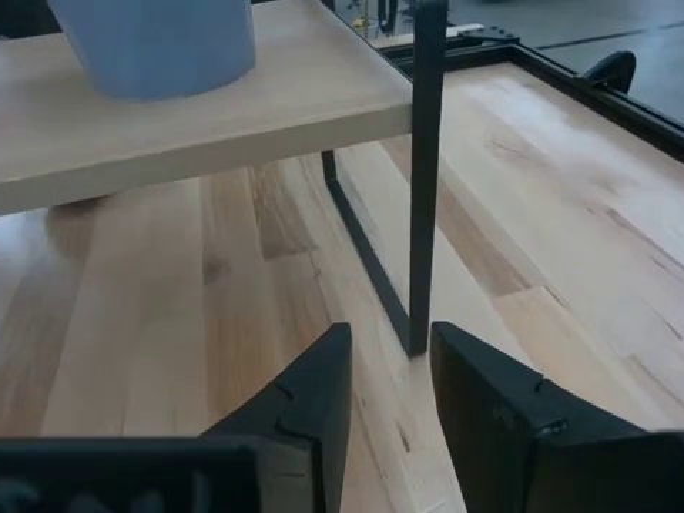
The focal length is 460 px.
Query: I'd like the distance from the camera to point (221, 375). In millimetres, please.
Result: Somewhere near 259 millimetres.
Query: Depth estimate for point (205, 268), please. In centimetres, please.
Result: I'd say 33.0 centimetres.
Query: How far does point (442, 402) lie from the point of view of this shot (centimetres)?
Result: Close to 9.4 centimetres.
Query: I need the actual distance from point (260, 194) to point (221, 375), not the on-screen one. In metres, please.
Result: roughly 0.185 metres
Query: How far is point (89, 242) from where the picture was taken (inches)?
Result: 14.4 inches or so.
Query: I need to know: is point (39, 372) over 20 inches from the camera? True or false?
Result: false
